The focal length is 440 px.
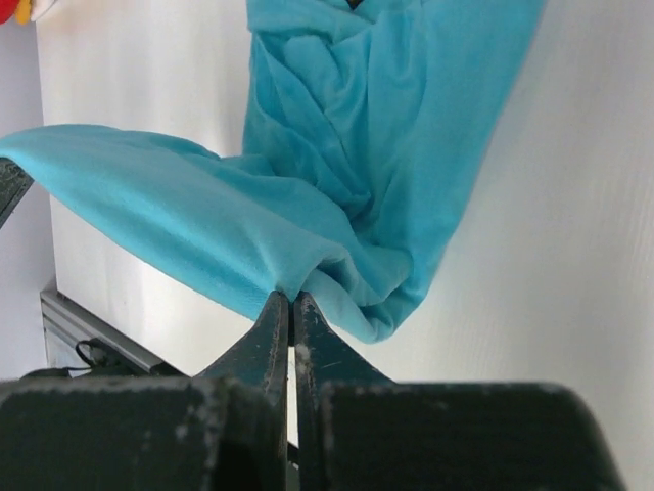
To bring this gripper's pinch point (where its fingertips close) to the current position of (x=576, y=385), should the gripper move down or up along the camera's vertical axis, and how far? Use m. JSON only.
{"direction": "down", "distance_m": 0.061}

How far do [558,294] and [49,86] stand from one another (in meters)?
0.703

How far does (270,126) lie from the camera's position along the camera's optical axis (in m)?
0.337

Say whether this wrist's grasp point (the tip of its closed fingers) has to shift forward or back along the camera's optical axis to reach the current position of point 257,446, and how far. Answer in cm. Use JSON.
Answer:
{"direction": "back", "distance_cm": 10.4}

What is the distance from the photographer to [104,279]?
603 millimetres

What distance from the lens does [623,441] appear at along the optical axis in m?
0.249

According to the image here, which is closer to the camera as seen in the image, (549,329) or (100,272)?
(549,329)

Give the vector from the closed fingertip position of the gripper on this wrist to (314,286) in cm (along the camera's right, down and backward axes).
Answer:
(0.7, -0.3, -0.4)

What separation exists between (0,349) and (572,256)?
2.888 ft

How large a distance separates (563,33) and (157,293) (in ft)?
1.528

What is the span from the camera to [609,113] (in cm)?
23.0

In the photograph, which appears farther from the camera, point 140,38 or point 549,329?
point 140,38

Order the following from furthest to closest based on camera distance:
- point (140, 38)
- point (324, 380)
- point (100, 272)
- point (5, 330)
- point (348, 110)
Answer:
1. point (5, 330)
2. point (100, 272)
3. point (140, 38)
4. point (348, 110)
5. point (324, 380)

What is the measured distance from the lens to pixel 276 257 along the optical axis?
0.476 ft

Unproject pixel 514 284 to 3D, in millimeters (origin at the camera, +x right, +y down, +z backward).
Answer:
(111, 24, -270)

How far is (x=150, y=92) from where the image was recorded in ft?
1.531

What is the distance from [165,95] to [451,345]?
1.215 ft

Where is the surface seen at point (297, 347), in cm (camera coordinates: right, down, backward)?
(-0.7, 2.2, -9.5)

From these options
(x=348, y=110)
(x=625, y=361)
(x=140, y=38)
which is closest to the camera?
(x=625, y=361)

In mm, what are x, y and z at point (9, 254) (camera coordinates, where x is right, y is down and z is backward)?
(-548, 15, -714)

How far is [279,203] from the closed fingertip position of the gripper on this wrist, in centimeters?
10.3

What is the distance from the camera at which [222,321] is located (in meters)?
0.451

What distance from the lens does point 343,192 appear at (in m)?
0.307

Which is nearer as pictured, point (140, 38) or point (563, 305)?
point (563, 305)

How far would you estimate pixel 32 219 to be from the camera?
72.8 cm

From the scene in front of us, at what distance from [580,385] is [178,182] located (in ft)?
0.799

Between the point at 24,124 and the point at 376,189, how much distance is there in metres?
0.678
